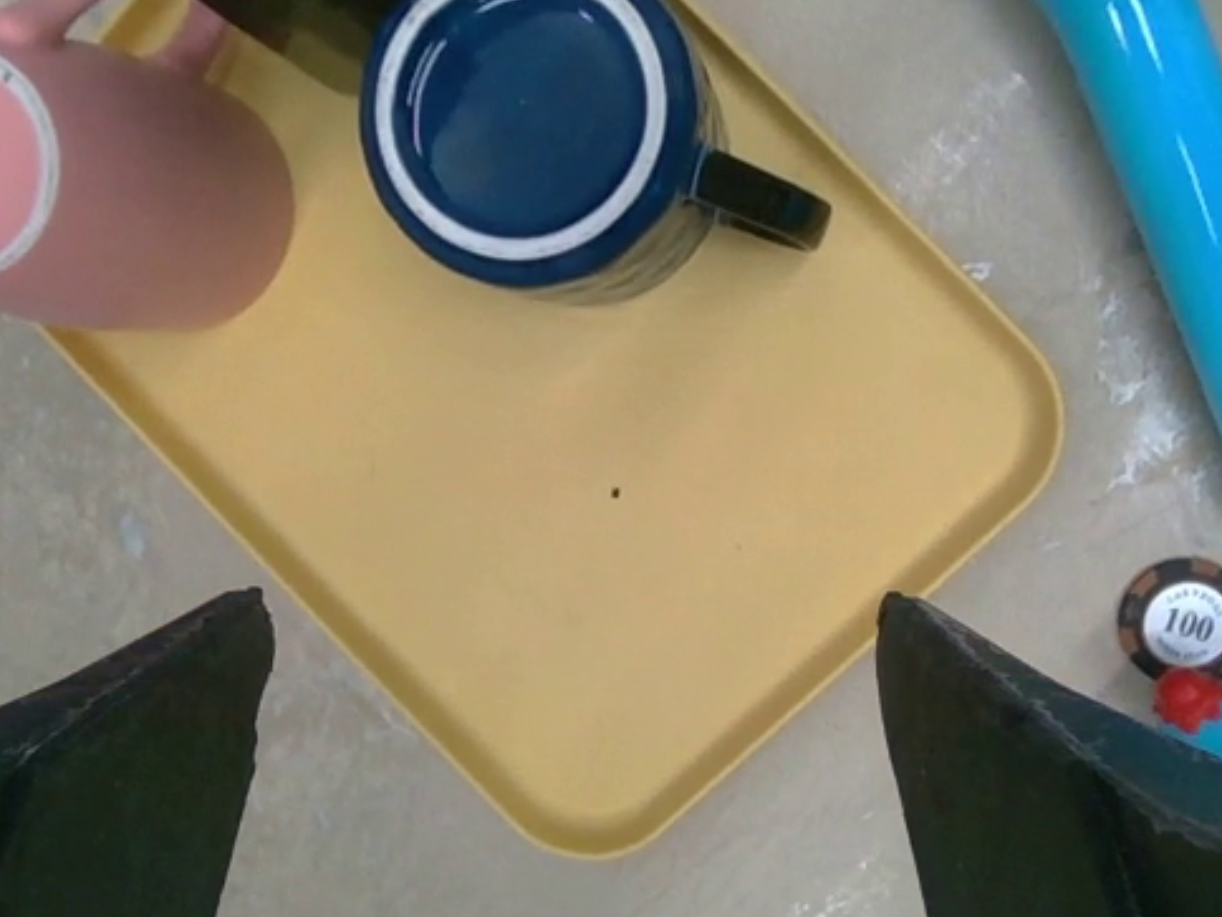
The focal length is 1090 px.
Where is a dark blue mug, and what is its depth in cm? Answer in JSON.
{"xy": [556, 175], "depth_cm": 25.4}
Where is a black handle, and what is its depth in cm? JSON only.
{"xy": [766, 205], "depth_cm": 27.3}
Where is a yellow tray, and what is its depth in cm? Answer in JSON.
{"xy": [594, 509], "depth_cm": 34.7}
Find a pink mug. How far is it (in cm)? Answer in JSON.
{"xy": [66, 180], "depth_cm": 25.5}
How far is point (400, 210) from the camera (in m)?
0.259
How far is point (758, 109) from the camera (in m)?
0.328
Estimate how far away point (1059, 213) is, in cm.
32.1
